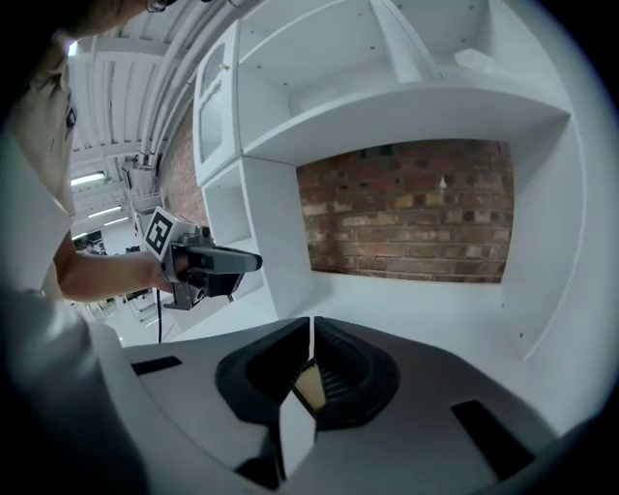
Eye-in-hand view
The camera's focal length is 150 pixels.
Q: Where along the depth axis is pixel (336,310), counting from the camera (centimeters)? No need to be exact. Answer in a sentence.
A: The distance between the lens and pixel (336,310) is 47 cm.
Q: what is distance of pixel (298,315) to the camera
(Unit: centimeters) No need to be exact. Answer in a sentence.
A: The camera depth at pixel (298,315) is 48 cm.
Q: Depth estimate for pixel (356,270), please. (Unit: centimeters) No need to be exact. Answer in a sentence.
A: Looking through the camera, pixel (356,270) is about 60 cm away.
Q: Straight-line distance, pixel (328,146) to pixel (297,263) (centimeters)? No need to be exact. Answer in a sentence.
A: Going straight from pixel (328,146) to pixel (297,263) covers 39 cm.
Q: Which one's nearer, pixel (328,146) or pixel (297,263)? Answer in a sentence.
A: The nearer to the camera, of pixel (328,146) and pixel (297,263), is pixel (328,146).
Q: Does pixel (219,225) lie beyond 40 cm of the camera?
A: yes
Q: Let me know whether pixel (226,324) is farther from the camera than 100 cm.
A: no
